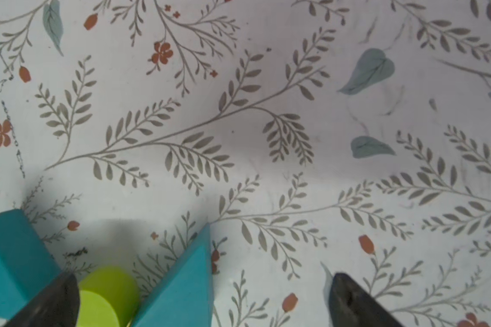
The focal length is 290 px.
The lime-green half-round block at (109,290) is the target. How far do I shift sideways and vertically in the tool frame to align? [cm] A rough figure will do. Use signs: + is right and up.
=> -5, -4
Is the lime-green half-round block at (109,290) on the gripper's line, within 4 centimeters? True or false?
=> False.
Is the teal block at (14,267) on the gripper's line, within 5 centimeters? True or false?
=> False.
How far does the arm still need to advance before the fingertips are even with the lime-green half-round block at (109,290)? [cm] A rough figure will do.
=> 3
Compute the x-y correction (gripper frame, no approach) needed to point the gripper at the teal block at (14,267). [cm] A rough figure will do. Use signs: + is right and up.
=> -9, -3
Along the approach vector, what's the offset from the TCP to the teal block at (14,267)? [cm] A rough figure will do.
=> 4
